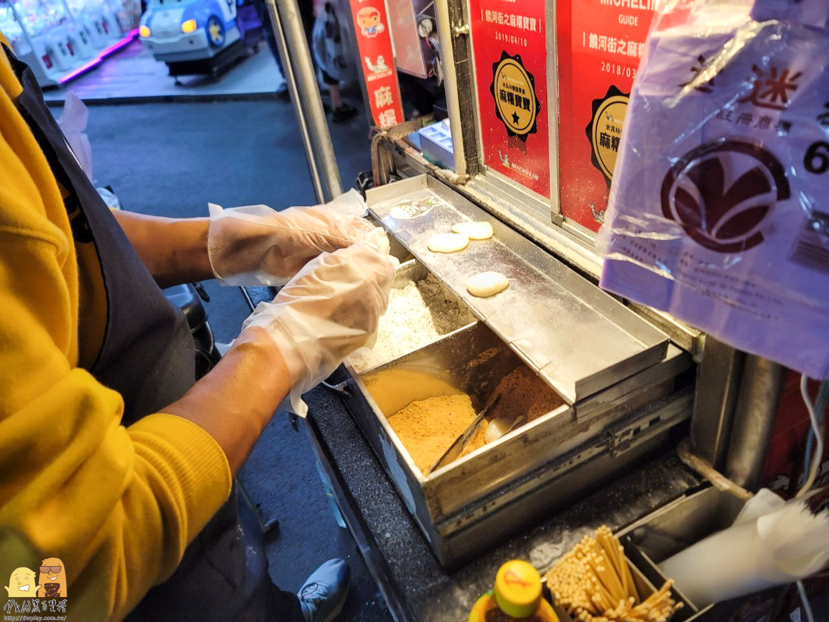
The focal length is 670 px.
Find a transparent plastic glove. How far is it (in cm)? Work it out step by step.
Pixel: (283, 239)
Opposite edges: (208, 252), (381, 229)
Size in the image = √((381 - 208)² + (252 - 229)²) = 175 px
Physical size ≈ 20.7 cm
Depth = focal length × physical size / size in the image = 670 × 20.7 / 175 = 79.3 cm
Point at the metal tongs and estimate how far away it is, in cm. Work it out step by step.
Pixel: (464, 437)
Opposite edges: (430, 472), (501, 393)
Size in the image = √((501 - 430)² + (472 - 393)²) = 106 px
Physical size ≈ 10.5 cm
Depth = focal length × physical size / size in the image = 670 × 10.5 / 106 = 66.4 cm
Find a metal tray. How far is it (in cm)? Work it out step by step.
Pixel: (521, 452)
Opposite edges: (372, 447), (688, 415)
Size in the image = √((688 - 372)² + (447 - 415)²) = 318 px
Physical size ≈ 29.3 cm
Depth = focal length × physical size / size in the image = 670 × 29.3 / 318 = 61.7 cm
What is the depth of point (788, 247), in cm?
44.0
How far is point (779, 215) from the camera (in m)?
0.44
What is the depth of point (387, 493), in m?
0.69
